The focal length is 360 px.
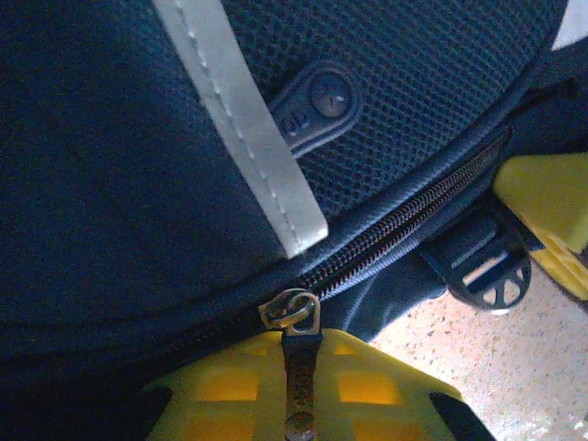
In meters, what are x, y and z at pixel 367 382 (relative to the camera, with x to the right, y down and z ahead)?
(0.015, 0.032, 0.071)

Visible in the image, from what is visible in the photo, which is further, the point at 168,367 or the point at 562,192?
the point at 562,192

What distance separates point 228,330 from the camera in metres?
0.09

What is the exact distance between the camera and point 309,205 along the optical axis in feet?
0.28

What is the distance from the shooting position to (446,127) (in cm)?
9.8

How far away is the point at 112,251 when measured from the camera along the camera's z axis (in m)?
0.07

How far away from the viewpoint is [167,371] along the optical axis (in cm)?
8.3

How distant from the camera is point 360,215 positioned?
0.09 m

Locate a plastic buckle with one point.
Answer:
(491, 280)

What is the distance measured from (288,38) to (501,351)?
0.723ft

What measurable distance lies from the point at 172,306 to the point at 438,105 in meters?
0.08

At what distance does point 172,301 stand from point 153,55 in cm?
5.0

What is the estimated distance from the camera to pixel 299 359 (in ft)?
0.26

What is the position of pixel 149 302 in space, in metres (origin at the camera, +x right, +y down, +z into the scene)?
(-0.031, 0.018, 0.076)

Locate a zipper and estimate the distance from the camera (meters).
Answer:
(413, 216), 0.106 meters

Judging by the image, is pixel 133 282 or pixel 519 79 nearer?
pixel 133 282

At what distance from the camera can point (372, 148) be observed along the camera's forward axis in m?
0.09

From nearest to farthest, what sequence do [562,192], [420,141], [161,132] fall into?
[161,132]
[420,141]
[562,192]

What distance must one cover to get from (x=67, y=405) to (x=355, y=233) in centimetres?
7.7
